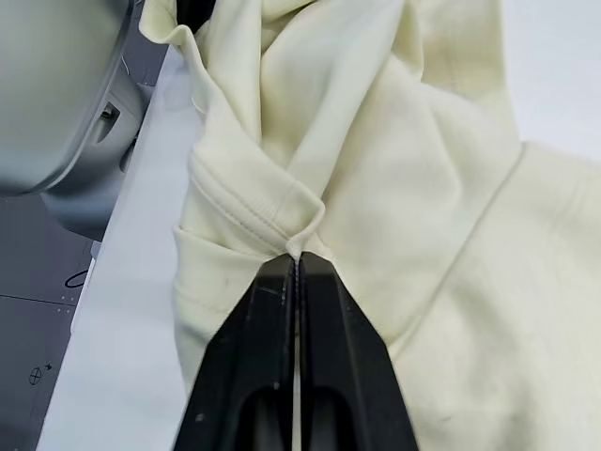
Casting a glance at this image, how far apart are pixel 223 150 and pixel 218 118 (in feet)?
0.05

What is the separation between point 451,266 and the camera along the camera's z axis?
9.4 centimetres

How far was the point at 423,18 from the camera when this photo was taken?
0.383 ft

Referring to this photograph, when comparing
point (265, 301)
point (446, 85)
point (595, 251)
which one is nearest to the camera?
point (265, 301)

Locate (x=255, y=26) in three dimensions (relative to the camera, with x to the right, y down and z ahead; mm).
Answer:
(-19, -93, 124)

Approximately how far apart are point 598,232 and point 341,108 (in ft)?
0.32

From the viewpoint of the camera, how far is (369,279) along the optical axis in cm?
9.8

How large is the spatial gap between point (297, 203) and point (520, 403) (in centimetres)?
8.9

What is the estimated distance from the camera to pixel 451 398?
3.29 inches

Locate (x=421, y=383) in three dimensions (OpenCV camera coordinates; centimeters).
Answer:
(3.7, 4.3, 8.6)

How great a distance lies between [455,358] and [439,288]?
2.1 cm

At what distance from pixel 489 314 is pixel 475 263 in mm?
16

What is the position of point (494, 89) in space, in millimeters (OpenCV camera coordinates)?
(81, -63, 118)

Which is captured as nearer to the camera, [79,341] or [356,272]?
[356,272]

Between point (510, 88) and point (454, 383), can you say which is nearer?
point (454, 383)

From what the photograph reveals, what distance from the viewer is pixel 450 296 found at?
0.301 ft

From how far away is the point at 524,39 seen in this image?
12.9 centimetres

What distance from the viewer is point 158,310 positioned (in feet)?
0.39

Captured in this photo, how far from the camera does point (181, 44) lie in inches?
5.24

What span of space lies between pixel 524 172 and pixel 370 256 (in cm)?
6.3

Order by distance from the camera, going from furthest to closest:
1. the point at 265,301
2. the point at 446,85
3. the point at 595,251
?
the point at 446,85, the point at 595,251, the point at 265,301

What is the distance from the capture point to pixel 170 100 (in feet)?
0.56

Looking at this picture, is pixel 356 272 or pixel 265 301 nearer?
pixel 265 301
